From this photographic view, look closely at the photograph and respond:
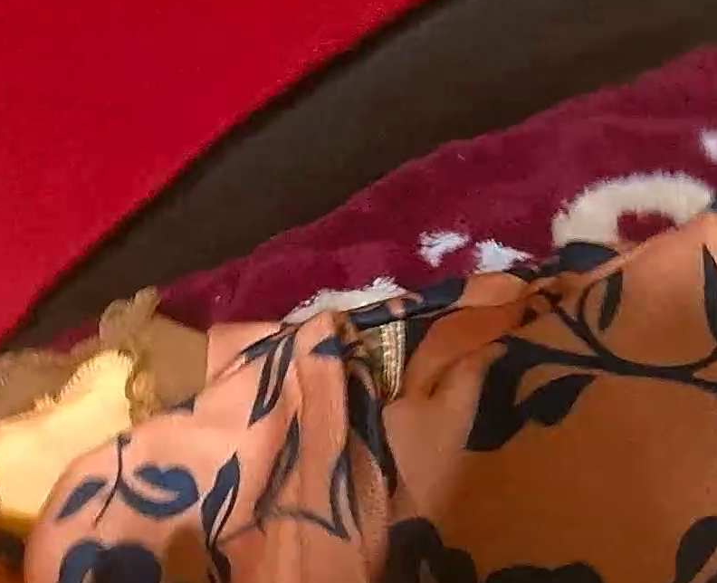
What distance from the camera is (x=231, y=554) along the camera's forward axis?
0.341ft

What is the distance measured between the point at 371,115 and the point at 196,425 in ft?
0.54

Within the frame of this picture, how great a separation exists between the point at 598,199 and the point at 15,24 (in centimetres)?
34.0

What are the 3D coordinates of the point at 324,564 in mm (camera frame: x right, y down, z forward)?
(-5, 50, 94)

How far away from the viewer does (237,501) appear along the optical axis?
112mm

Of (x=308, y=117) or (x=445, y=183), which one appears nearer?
(x=445, y=183)

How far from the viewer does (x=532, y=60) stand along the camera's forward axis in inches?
8.29

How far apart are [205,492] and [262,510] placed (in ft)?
0.06

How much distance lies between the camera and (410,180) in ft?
0.63

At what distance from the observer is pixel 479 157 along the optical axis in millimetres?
184

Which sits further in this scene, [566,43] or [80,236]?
[80,236]

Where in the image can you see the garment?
(589,463)

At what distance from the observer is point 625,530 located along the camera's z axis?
8.7 centimetres

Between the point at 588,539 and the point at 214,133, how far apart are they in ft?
0.87

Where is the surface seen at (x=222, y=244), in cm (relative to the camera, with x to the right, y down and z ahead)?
(-5.8, -2.1, 23.5)

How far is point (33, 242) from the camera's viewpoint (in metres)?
0.32

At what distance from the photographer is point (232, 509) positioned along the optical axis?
0.11 m
